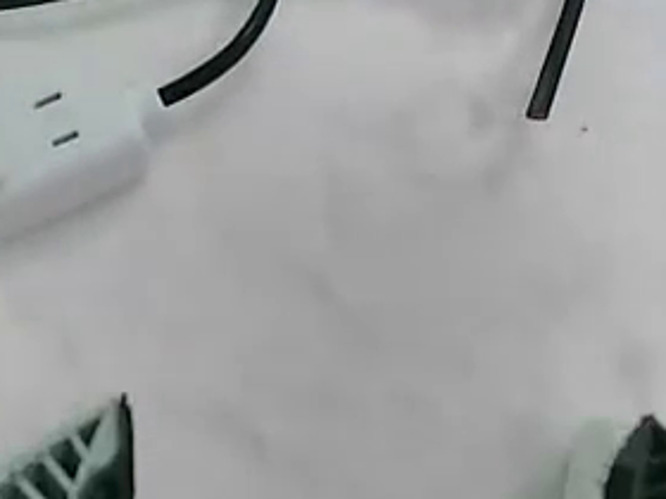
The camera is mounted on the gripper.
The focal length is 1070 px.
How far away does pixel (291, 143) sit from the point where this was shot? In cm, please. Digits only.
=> 27.5
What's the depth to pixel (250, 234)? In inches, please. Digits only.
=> 10.5
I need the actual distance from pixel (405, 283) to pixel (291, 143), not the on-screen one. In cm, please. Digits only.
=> 4.7
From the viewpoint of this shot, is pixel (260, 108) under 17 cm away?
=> No.
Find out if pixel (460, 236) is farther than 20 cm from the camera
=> Yes.
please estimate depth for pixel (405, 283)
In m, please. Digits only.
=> 0.261
